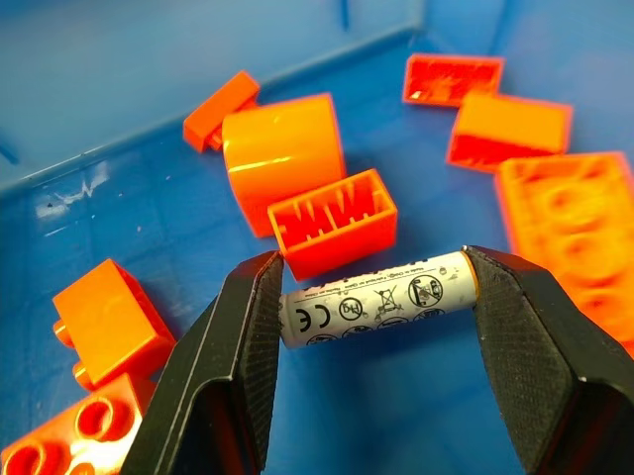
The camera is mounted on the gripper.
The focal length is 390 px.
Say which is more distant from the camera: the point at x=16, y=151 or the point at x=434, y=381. The point at x=16, y=151
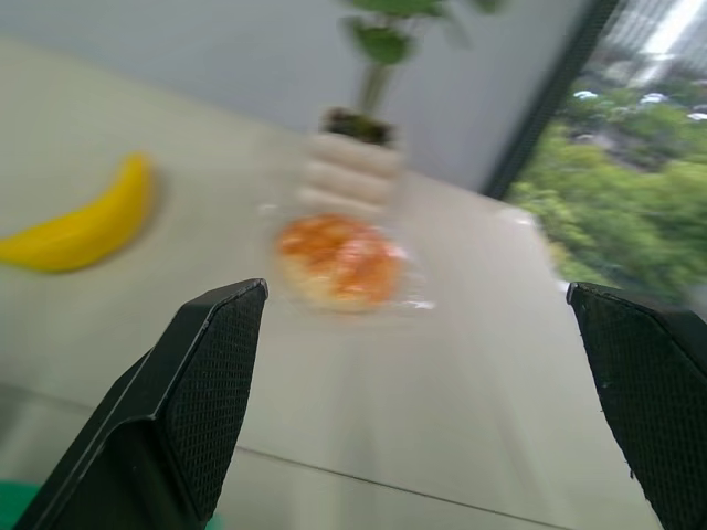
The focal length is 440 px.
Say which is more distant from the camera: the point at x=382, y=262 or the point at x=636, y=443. The point at x=382, y=262
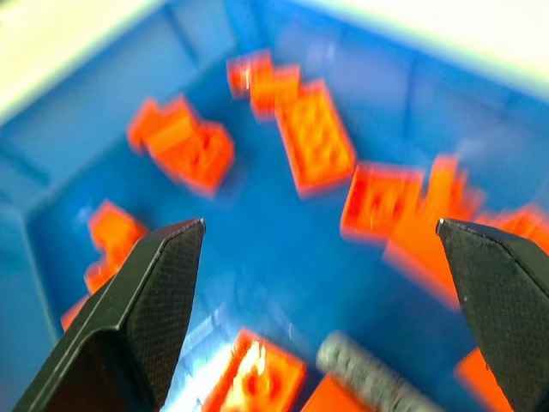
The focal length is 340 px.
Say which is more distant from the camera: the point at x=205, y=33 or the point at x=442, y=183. The point at x=205, y=33
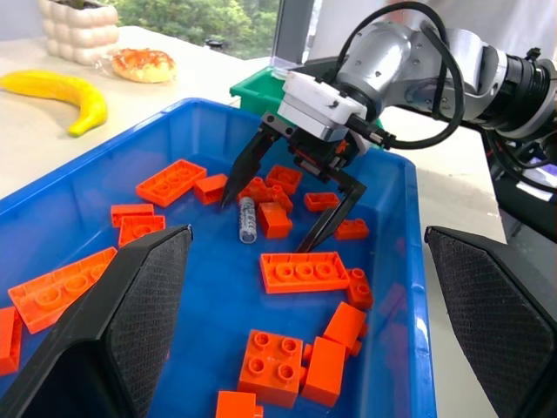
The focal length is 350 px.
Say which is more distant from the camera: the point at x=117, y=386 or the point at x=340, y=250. The point at x=340, y=250
